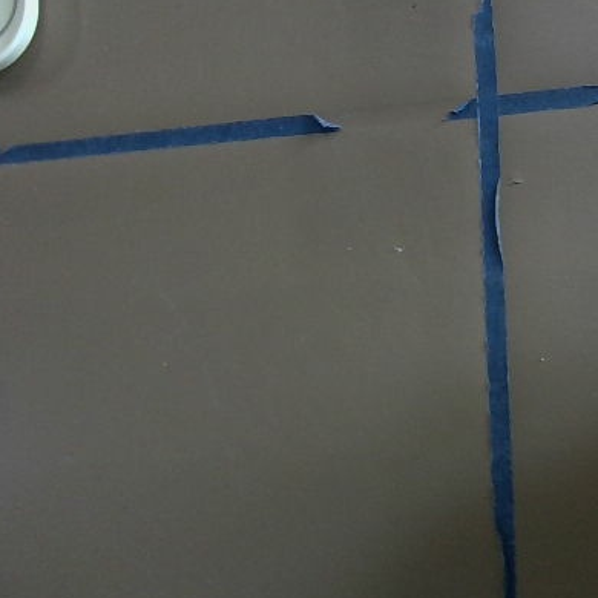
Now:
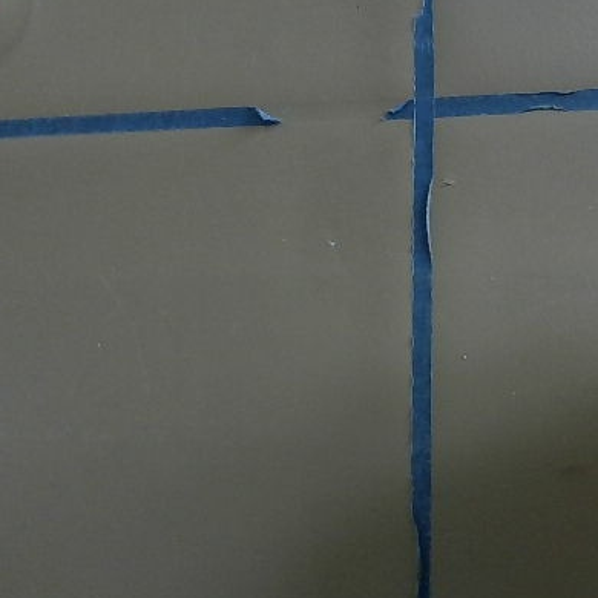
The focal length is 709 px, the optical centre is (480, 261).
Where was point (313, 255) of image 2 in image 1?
[380, 262]
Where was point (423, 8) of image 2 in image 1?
[483, 4]
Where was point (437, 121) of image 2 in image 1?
[502, 119]
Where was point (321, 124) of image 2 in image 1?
[382, 128]
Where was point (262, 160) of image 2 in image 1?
[324, 167]
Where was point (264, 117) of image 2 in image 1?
[323, 124]
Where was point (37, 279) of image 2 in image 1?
[101, 299]
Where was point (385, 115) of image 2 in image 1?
[448, 116]
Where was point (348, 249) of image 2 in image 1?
[416, 254]
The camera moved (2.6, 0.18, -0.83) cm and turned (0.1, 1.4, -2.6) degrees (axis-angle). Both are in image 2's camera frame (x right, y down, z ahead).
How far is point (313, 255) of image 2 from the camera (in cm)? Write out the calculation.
Same point in image 1: (380, 262)
Lens distortion: small
With the camera's turn undone = (380, 262) rotated by (-0.1, -1.4, 2.6) degrees = (362, 258)
Parallax in x = 362 - 313 = 49 px
Pixels from centre = 362 - 480 = -118 px
Depth = (focal length * move right - pixels from centre * move ahead) / parallax = (709 * 2.6 - (-118) * (-0.83)) / 49 = (1843.4 - 97.94) / 49 = 1745.46 / 49 = 35.6 cm
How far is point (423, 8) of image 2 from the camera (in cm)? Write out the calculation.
Same point in image 1: (483, 4)
Lens distortion: small
With the camera's turn undone = (483, 4) rotated by (-0.1, -1.4, 2.6) degrees = (477, 5)
Parallax in x = 477 - 423 = 54 px
Pixels from centre = 477 - 480 = -3 px
Depth = (focal length * move right - pixels from centre * move ahead) / parallax = (709 * 2.6 - (-3) * (-0.83)) / 54 = (1843.4 - 2.49) / 54 = 1840.91 / 54 = 34.1 cm
